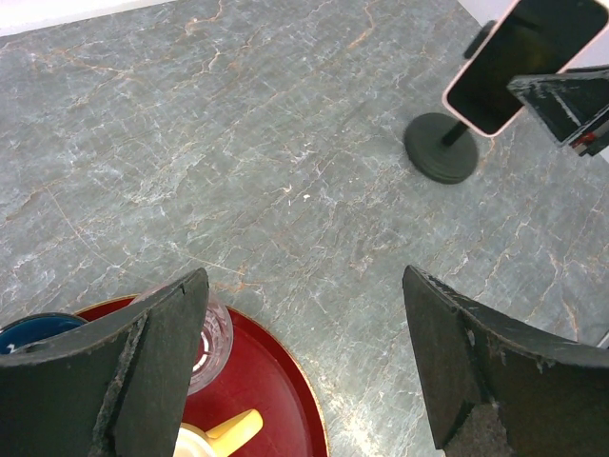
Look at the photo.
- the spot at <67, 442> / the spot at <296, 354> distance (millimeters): 326
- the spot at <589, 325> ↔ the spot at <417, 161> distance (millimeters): 308
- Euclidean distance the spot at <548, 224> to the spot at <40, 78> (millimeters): 684
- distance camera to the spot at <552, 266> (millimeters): 502
